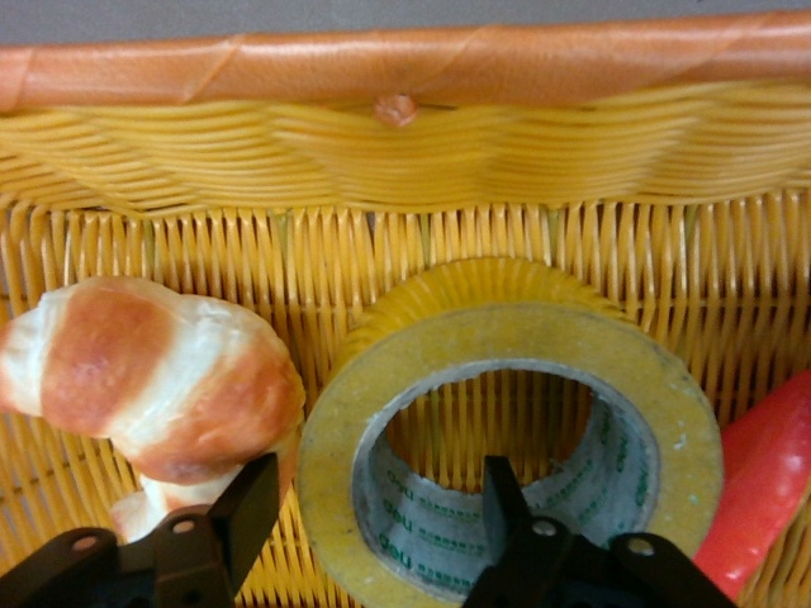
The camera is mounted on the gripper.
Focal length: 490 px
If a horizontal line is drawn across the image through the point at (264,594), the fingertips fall above it.
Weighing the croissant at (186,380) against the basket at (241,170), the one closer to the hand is the croissant.
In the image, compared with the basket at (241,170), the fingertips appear lower.
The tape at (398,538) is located 17 mm from the end effector's fingertips.
